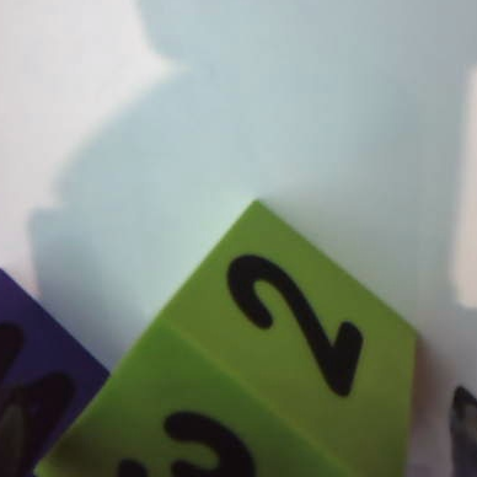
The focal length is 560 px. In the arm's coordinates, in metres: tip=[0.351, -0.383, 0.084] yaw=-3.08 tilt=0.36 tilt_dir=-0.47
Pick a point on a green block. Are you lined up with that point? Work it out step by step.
Green block: at (272, 347)
Going straight down, the gripper lands at: (234, 406)
Offset right in the image ≈ 0.005 m
Offset up in the image ≈ 0.010 m
Image right, in the arm's axes = (cos(yaw), sin(yaw)) = (cos(-3.08), sin(-3.08)) = (-0.998, -0.062)
Image up, in the arm's axes = (-sin(yaw), cos(yaw)) = (0.062, -0.998)
Move = offset right · image right + offset up · image up = 0.005 · (-0.998, -0.062) + 0.010 · (0.062, -0.998) = (-0.004, -0.010) m
New position = tip + move = (0.351, -0.383) + (-0.004, -0.010) = (0.347, -0.393) m
Distance to move = √((-0.004)² + (-0.010)²) = 0.011 m
Lined up (within 0.02 m)? 0.011 < 0.02, so yes
